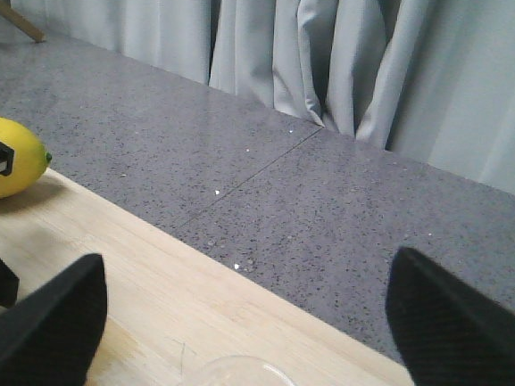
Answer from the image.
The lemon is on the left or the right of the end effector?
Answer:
left
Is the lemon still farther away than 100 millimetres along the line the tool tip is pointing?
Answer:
yes
